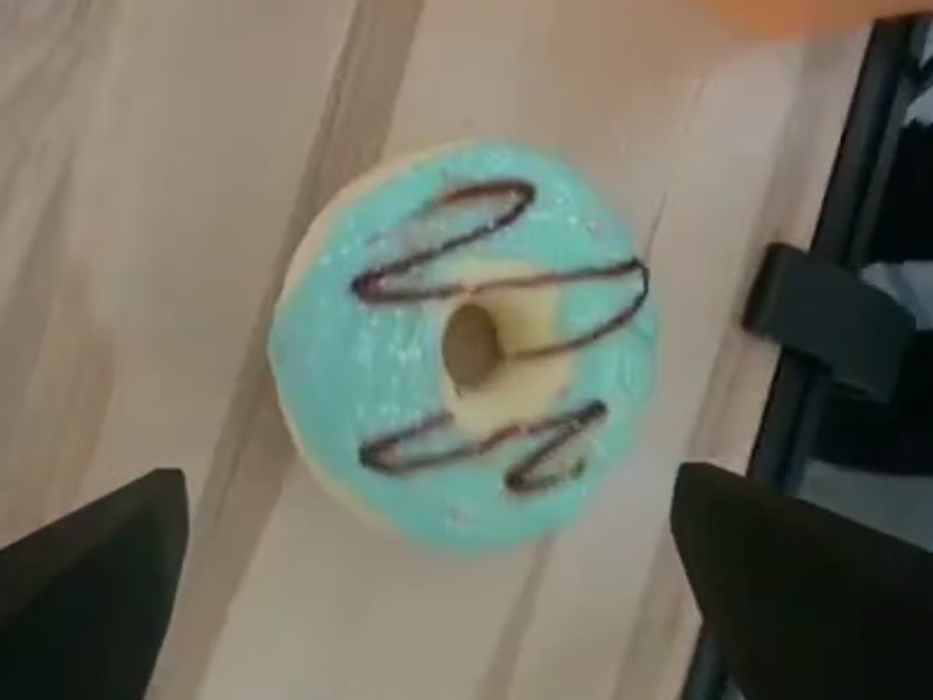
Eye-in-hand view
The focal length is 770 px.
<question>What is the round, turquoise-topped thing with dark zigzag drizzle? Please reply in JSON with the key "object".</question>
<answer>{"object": "doughnut"}</answer>
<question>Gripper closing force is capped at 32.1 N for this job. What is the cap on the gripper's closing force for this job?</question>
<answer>The gripper's closing force is capped at 32.1 N.</answer>
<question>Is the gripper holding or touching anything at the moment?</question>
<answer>No, its two dark fingers are open and don't appear to be holding or touching anything.</answer>
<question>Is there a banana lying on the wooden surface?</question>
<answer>No, there is no banana in view.</answer>
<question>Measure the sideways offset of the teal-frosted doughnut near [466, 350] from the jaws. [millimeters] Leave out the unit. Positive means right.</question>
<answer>12</answer>
